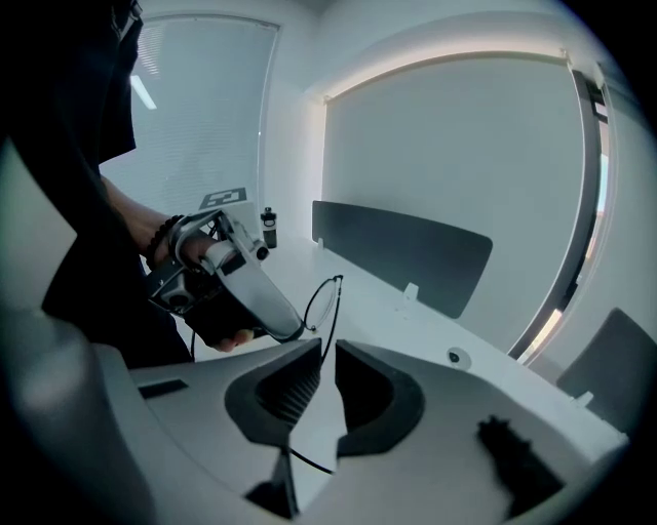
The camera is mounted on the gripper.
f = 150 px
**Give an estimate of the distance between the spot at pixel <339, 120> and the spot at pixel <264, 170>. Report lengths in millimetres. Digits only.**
501

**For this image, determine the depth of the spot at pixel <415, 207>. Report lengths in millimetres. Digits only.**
489

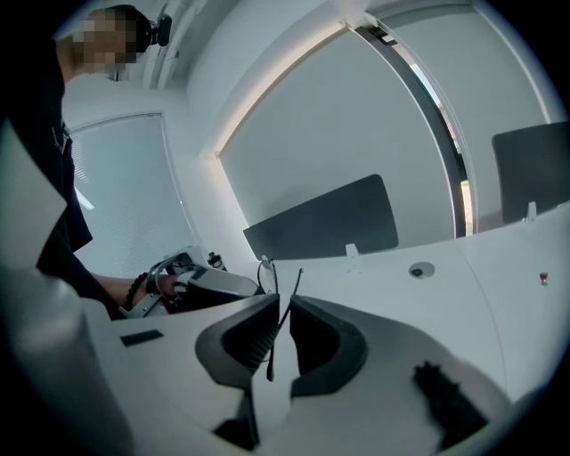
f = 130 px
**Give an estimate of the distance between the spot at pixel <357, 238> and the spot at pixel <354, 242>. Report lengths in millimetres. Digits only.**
20

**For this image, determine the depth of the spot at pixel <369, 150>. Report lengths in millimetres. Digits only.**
400

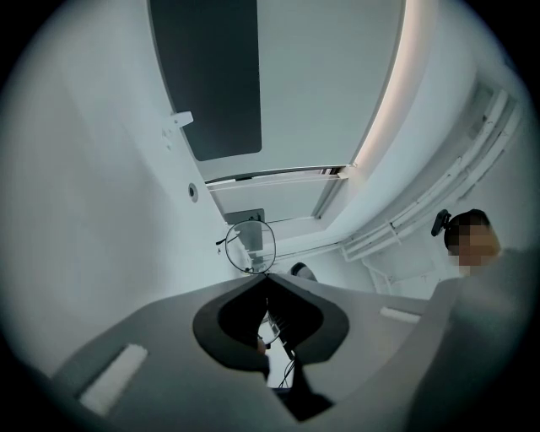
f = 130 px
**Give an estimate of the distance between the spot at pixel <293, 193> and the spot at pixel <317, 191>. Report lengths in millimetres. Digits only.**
218

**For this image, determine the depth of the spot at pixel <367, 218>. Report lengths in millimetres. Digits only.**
1352

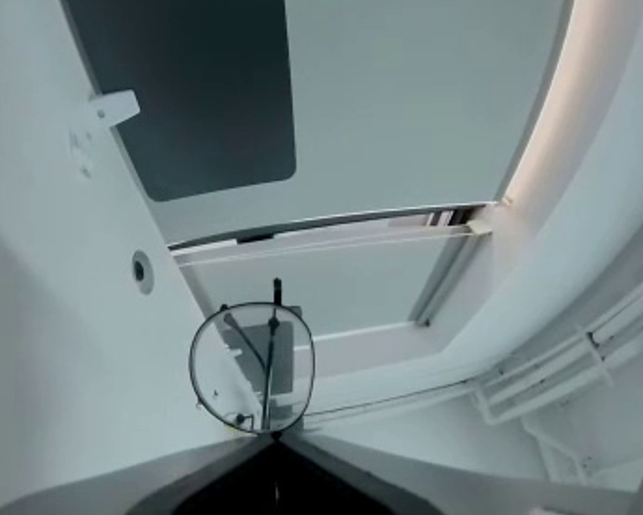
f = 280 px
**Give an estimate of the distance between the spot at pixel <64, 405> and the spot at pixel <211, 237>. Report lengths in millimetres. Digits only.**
591

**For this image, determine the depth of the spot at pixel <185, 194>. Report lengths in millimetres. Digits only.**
402

